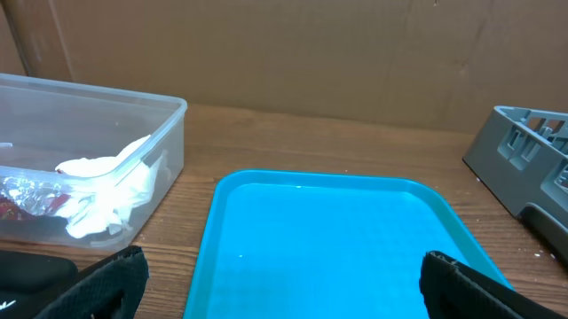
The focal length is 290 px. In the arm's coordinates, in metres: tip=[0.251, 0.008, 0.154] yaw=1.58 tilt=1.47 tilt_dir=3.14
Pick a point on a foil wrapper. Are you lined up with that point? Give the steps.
Foil wrapper: pixel (38, 198)
Spot straight below the gripper: below the picture
Offset right in the picture ≈ -0.210 m
Offset up in the picture ≈ 0.137 m
Picture right, in the arm's axes = (cos(yaw), sin(yaw)) = (cos(1.58), sin(1.58)) = (-0.009, 1.000)
Picture up, in the arm's axes = (-sin(yaw), cos(yaw)) = (-1.000, -0.009)
Move = offset right × picture right + offset up × picture up = -0.210 × (-0.009, 1.000) + 0.137 × (-1.000, -0.009) = (-0.135, -0.211) m
Goal = tip + move = (0.251, 0.008) + (-0.135, -0.211) = (0.116, -0.203) m
Distance to move = √((-0.135)² + (-0.211)²) = 0.250 m
Lined up (within 0.02 m)? 0.250 ≥ 0.02, so no
